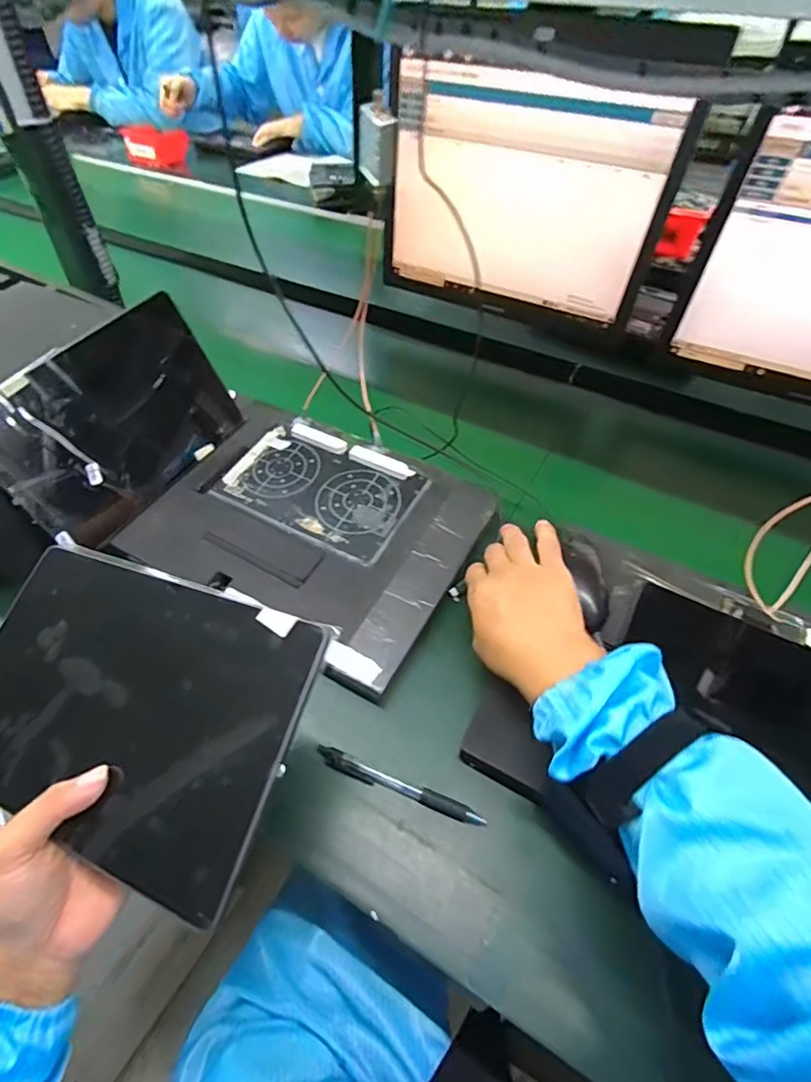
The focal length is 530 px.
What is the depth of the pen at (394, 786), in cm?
42.6
